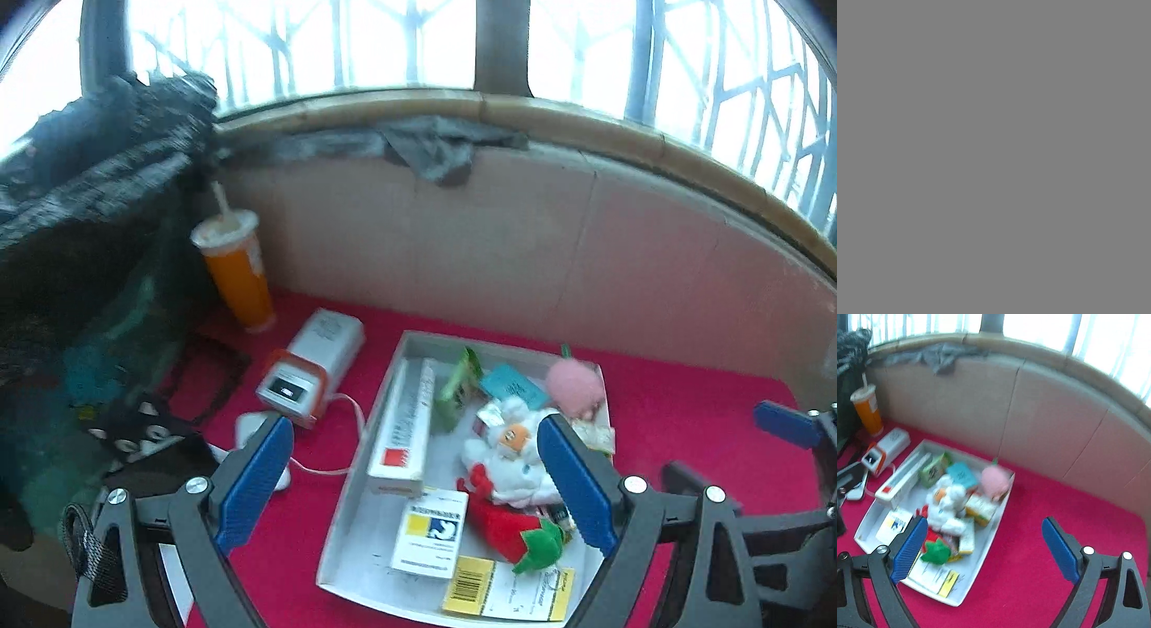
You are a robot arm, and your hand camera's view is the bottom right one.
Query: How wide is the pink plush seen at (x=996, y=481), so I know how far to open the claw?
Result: Roughly 7.3 cm.
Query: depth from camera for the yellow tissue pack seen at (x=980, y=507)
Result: Roughly 26.2 cm.
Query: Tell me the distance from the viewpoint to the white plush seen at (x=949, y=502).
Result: Roughly 26.1 cm.
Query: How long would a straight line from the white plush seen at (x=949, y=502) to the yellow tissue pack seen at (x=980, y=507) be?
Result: Roughly 5.5 cm.
